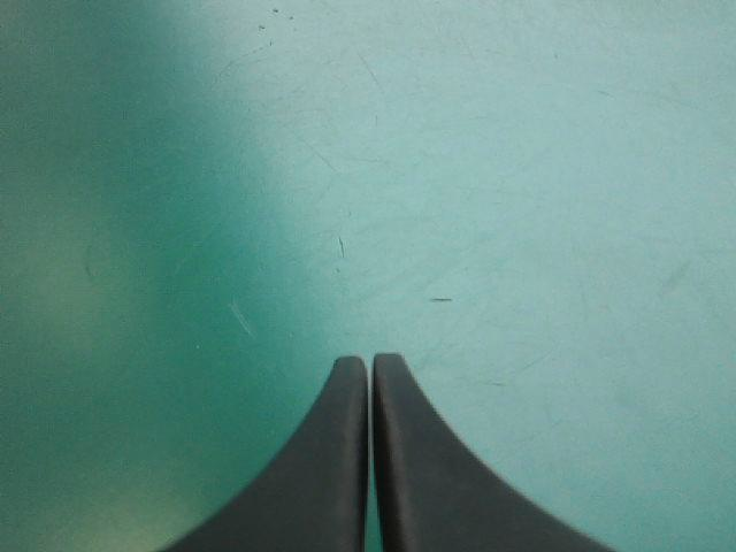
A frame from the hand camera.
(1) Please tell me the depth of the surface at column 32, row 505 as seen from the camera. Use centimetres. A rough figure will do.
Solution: 22 cm
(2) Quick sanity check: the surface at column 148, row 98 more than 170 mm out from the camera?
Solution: Yep
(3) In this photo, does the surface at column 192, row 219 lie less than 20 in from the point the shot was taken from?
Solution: Yep
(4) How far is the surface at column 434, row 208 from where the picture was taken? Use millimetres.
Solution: 259 mm
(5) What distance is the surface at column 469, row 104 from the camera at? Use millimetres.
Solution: 279 mm
